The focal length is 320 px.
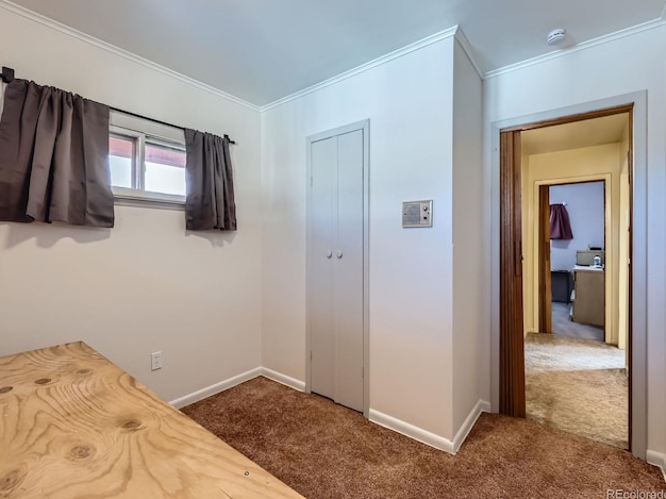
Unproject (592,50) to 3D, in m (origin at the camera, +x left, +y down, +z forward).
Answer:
(-1.56, -1.20, 1.94)

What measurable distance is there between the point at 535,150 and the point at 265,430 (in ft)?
13.5

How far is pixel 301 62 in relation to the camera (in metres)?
2.17

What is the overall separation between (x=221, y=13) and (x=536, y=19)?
5.55 feet

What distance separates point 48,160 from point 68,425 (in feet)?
4.92

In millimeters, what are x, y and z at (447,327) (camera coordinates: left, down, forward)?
(-661, 448, 1868)

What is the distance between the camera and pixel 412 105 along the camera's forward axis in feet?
6.54

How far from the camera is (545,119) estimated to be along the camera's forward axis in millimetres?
2092

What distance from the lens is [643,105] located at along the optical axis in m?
1.80

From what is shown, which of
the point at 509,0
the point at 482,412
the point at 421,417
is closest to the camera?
the point at 509,0

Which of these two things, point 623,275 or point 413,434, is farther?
point 623,275

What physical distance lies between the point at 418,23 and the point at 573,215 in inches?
256

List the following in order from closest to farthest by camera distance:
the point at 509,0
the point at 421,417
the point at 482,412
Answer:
the point at 509,0
the point at 421,417
the point at 482,412

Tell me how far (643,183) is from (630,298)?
654mm

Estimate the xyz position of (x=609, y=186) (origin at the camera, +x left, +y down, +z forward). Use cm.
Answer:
(-323, -74, 377)

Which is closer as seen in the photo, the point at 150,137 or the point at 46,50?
the point at 46,50

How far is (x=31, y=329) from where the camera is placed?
1.72 meters

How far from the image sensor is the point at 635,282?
182cm

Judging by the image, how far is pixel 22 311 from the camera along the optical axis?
1.70 meters

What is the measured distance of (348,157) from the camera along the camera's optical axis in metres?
2.30

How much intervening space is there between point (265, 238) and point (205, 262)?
58cm

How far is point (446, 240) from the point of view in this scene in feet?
6.11

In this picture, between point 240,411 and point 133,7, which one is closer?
point 133,7
